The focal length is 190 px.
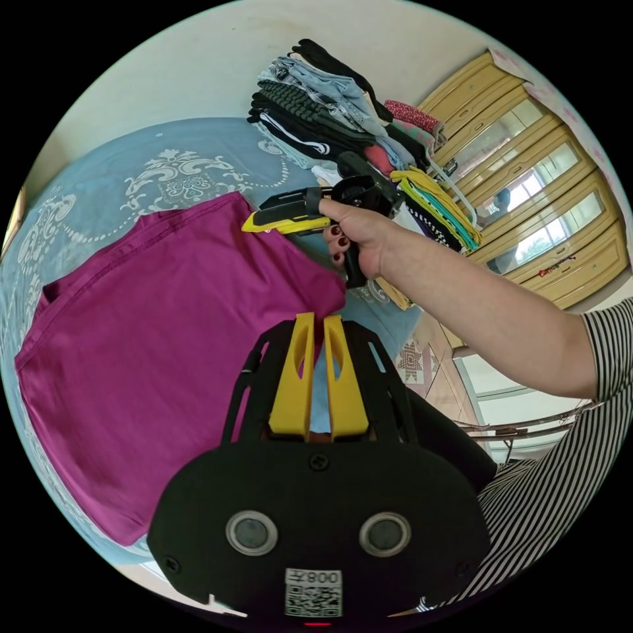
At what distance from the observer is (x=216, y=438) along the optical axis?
10.14 inches

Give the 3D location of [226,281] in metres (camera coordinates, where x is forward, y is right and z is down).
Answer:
(0.354, -0.192, -0.084)

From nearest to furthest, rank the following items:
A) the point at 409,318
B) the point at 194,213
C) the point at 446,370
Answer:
the point at 194,213, the point at 409,318, the point at 446,370

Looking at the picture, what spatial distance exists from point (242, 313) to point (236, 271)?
0.096 metres

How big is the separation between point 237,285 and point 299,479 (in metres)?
0.379

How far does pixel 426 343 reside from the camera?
5.761 ft

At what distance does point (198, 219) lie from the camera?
0.350m

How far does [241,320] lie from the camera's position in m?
0.349

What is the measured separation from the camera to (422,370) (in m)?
1.638

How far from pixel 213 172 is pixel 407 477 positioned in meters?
0.773

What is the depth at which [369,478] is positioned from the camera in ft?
0.137

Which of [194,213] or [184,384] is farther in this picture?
[194,213]

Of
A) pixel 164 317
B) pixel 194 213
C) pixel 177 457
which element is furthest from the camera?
pixel 194 213

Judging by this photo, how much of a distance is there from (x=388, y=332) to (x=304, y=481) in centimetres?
53.4

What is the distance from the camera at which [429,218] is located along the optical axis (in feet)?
2.463

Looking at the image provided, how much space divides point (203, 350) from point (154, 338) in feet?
0.336

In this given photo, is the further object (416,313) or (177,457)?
(416,313)

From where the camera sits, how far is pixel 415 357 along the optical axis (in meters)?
1.627

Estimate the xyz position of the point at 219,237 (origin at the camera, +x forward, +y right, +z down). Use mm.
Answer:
(366, -227, -193)

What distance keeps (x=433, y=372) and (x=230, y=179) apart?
2213 millimetres

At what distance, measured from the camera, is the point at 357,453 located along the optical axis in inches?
1.92

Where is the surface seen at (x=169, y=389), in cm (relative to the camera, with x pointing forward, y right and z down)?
(25.0, -26.3, 12.0)

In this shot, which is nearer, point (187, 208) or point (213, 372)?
point (213, 372)
